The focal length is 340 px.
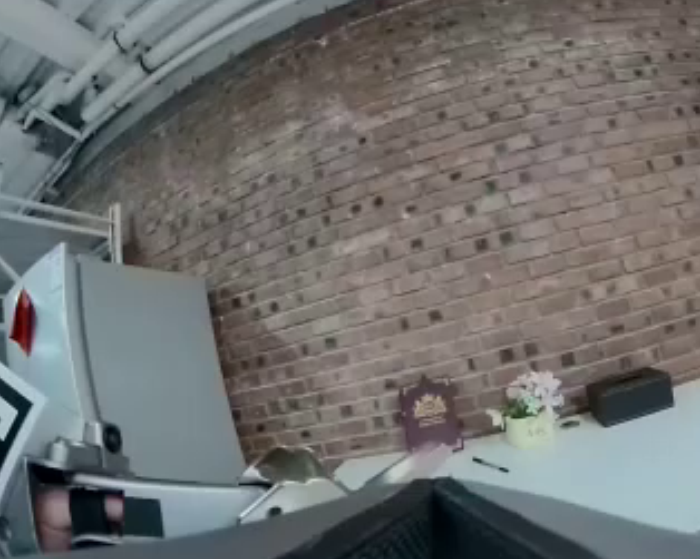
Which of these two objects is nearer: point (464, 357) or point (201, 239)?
point (464, 357)

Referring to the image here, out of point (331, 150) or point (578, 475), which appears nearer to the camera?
point (578, 475)

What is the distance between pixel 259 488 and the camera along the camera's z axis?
6.23 inches

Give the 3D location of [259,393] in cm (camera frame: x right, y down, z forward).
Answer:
(-34.8, 41.6, 124.0)

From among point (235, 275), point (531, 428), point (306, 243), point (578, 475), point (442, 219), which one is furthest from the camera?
point (235, 275)

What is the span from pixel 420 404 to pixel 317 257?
60.3 centimetres

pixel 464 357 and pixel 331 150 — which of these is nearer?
pixel 464 357

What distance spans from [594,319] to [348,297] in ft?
2.578

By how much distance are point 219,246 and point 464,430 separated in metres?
1.149

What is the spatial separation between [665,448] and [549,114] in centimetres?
103.6

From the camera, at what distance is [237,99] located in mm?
1452

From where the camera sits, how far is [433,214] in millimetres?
1052

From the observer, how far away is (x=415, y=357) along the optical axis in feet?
3.361

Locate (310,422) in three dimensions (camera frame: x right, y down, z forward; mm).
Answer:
(-151, 497, 1147)

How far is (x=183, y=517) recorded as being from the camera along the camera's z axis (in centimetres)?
14.0

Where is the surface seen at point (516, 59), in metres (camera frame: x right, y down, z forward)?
(0.543, -0.807, 1.002)

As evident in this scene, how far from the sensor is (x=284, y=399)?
3.923ft

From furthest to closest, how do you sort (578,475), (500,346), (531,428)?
(500,346) > (531,428) > (578,475)

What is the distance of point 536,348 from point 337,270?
0.692m

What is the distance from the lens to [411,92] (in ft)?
3.725

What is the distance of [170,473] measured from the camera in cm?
94.3

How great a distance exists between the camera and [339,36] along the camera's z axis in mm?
1292

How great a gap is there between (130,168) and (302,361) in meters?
1.442
